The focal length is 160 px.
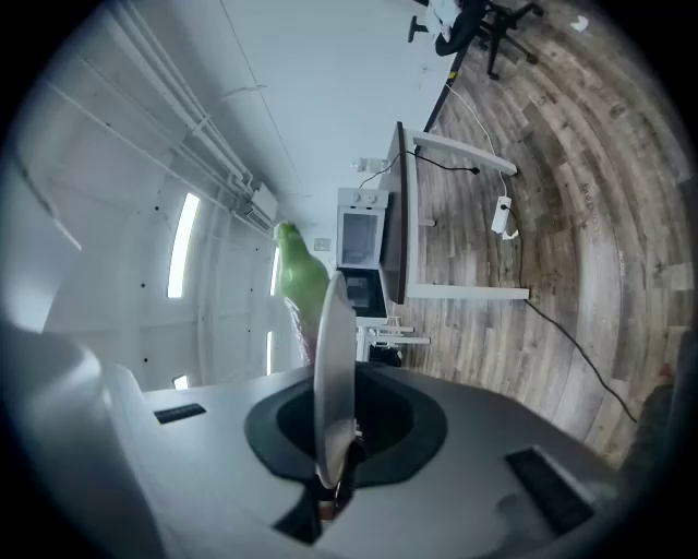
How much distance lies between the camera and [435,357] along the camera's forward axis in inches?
59.25

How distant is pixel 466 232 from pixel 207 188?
12.121 ft

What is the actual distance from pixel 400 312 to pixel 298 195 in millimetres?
3463

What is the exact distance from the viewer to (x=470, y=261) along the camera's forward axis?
113.5 cm

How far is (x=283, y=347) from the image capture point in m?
4.63

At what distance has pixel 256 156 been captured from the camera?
2.31 m

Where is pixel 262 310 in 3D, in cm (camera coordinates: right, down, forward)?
(-245.6, 94.8, 423.6)

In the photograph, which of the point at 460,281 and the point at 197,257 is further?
the point at 197,257

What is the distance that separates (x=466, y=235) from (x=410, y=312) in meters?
1.45

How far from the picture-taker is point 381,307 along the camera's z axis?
0.68 m

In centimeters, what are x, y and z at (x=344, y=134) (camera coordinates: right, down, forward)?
(-8.9, -202.5, 192.6)

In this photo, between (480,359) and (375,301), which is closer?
(375,301)

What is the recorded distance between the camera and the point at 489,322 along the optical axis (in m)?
0.90

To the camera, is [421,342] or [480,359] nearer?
[480,359]

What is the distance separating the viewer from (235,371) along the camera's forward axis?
3073 mm

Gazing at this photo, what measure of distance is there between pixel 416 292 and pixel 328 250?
4973 millimetres

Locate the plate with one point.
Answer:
(329, 359)

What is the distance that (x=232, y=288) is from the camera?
3.12 meters
